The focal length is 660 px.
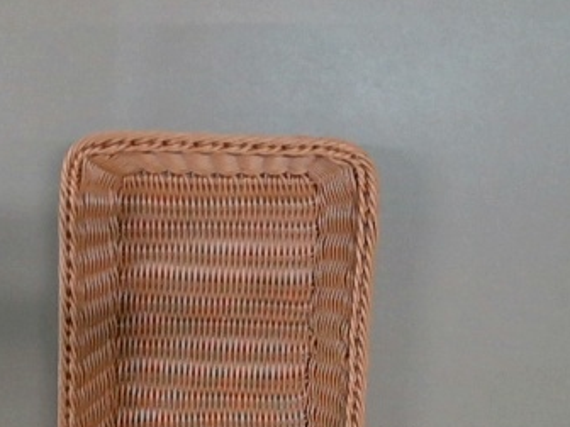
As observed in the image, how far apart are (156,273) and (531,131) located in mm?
342

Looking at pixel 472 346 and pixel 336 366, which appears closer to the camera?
pixel 336 366

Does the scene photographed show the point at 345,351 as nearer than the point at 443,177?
Yes

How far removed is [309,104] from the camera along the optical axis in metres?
0.56

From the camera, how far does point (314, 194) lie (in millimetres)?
562

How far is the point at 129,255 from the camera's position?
1.830 feet

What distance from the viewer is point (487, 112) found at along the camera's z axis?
0.57m

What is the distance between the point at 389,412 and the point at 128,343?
0.24 meters

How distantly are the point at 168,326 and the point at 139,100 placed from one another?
19.6 centimetres

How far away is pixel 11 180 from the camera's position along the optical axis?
548 millimetres

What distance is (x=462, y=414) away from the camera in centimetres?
59.7

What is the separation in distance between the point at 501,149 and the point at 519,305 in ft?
0.45

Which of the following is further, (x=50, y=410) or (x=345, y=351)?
(x=50, y=410)

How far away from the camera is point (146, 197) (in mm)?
553

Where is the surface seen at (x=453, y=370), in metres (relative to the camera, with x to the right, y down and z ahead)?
(0.147, 0.138, 0.592)

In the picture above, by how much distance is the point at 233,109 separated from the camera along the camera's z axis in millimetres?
555

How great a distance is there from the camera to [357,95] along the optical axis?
561mm

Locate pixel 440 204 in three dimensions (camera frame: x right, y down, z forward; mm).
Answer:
(132, -8, 575)

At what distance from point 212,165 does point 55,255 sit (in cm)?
16.1

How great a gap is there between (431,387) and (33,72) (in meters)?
0.44

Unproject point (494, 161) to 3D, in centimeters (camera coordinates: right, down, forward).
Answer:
(17.7, -4.4, 57.4)
